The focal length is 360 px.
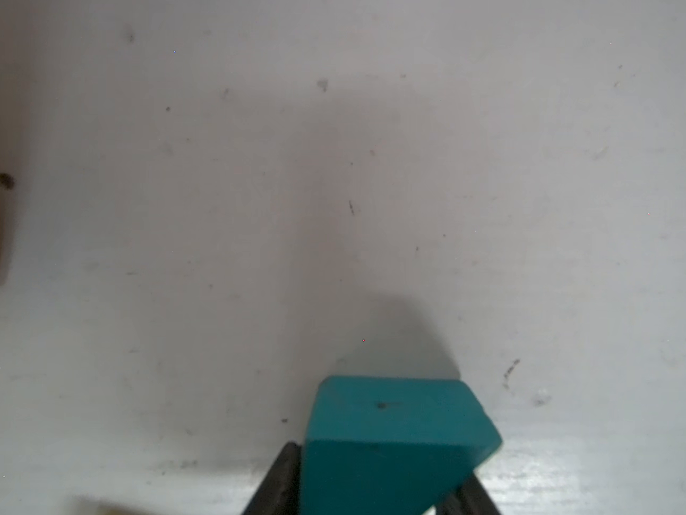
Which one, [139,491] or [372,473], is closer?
[372,473]

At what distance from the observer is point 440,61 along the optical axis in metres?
0.090

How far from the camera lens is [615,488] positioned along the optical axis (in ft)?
0.317

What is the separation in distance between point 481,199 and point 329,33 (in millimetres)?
56

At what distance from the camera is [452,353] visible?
3.81 inches

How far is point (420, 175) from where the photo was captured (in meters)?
0.093

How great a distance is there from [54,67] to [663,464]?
0.193 metres

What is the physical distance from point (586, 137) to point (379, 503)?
0.312 feet

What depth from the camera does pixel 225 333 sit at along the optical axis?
10.1cm

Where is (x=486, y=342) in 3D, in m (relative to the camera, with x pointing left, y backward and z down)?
(-0.040, -0.096, 0.022)

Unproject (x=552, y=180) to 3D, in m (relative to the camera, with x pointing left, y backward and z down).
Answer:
(-0.055, -0.090, -0.019)

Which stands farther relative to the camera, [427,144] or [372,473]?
[427,144]

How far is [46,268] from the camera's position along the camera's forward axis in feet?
0.335

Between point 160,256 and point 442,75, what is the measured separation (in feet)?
0.284

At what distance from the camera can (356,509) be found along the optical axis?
0.071m

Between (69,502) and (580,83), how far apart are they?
17.6 cm

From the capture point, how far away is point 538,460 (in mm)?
98

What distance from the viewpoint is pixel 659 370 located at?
0.303ft

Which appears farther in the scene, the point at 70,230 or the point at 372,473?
the point at 70,230

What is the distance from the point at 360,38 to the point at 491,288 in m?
0.070

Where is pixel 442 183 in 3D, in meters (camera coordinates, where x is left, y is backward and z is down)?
(-0.026, -0.092, -0.018)
